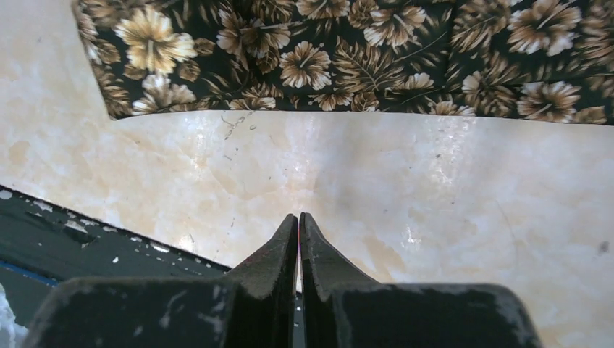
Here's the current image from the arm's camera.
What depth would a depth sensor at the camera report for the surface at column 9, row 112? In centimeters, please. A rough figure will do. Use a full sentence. The scene depth at the surface at column 9, row 112 is 20cm.
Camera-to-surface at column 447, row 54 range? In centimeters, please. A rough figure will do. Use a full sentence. The surface at column 447, row 54 has a depth from the camera of 14cm.
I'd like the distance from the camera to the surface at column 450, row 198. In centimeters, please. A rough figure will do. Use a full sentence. The range from the camera to the surface at column 450, row 198 is 16cm.
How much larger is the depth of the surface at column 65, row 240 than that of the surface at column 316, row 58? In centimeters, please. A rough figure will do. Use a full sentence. In this image, the surface at column 65, row 240 is behind the surface at column 316, row 58 by roughly 8cm.
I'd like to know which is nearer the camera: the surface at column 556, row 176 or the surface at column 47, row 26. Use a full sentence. Of the surface at column 47, row 26 and the surface at column 556, row 176, the one nearer the lens is the surface at column 556, row 176.
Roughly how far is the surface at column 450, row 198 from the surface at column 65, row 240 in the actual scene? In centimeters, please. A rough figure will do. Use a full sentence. The surface at column 450, row 198 and the surface at column 65, row 240 sit about 26cm from each other.
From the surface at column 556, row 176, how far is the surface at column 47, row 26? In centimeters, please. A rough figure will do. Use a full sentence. The Euclidean distance from the surface at column 556, row 176 to the surface at column 47, row 26 measures 29cm.
